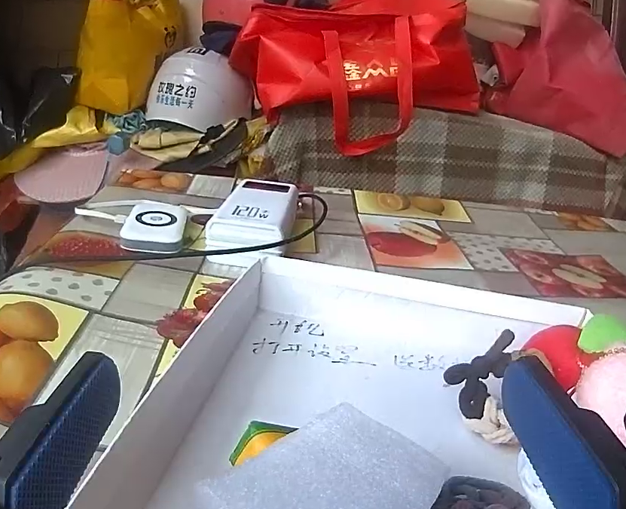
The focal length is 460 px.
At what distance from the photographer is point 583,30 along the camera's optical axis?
665 mm

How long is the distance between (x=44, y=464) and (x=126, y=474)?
10.3 cm

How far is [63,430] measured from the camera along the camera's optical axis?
7.8cm

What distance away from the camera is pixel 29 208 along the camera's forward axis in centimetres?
77.3

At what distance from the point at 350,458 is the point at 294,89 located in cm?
64.4

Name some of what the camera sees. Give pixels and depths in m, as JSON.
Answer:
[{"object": "white box", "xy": [210, 336], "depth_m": 0.244}]

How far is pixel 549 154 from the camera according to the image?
28.59 inches

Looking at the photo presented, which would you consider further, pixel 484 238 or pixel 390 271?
pixel 484 238

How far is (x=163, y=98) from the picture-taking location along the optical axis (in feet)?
2.62

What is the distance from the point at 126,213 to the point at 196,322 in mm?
206

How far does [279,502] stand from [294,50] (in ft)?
2.29

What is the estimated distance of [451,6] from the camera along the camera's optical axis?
685 millimetres

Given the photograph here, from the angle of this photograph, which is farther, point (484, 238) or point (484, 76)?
point (484, 76)

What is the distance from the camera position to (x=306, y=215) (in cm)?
54.0

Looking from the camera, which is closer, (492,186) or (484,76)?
(492,186)

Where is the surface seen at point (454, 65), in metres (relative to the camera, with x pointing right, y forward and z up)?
(0.237, 0.703, 0.313)

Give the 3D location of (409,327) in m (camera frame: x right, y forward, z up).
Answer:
(0.066, 0.313, -0.051)

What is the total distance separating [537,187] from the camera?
749mm
